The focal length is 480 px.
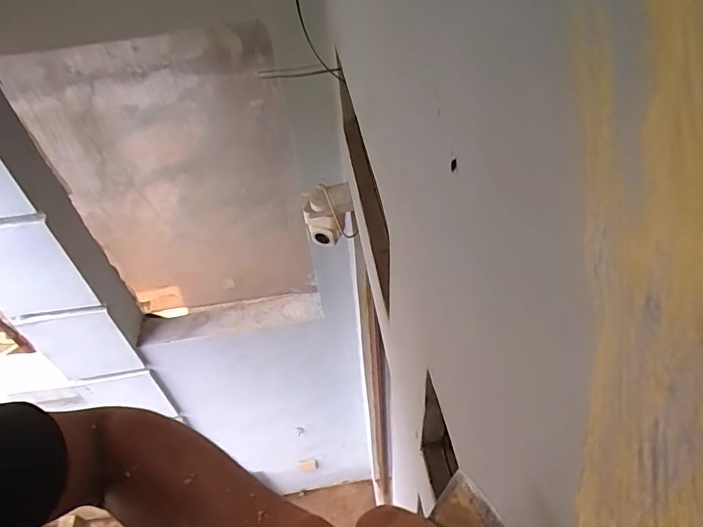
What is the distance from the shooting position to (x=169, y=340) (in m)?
1.545

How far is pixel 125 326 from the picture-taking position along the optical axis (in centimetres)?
146.7

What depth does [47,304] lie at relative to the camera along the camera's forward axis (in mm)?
1300

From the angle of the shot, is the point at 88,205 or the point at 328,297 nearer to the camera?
the point at 328,297

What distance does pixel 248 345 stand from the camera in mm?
1558

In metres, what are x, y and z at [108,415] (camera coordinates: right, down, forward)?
(-0.187, 0.117, 0.368)

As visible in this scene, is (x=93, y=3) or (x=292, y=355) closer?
(x=93, y=3)

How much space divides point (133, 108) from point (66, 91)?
13.07 inches

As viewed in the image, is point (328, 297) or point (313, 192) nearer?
point (313, 192)

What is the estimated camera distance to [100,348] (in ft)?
4.844

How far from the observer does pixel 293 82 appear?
0.817m

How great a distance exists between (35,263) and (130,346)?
41.6 cm

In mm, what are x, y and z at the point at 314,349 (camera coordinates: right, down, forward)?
(-121, 282, 1556)

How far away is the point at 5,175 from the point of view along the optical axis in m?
1.019

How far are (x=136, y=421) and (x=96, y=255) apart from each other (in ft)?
3.617

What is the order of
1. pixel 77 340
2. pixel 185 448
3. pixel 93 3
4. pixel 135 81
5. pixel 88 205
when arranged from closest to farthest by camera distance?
pixel 185 448 → pixel 93 3 → pixel 77 340 → pixel 135 81 → pixel 88 205

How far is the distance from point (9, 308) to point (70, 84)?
4.381ft

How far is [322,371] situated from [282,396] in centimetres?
15.7

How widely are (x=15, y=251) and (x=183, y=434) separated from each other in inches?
42.40

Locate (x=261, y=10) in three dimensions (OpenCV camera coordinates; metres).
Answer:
(-0.139, -0.394, 0.741)

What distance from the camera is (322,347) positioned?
5.093 ft

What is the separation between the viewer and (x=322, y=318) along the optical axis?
152.9cm

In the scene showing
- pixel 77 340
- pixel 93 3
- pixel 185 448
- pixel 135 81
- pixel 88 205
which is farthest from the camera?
pixel 88 205
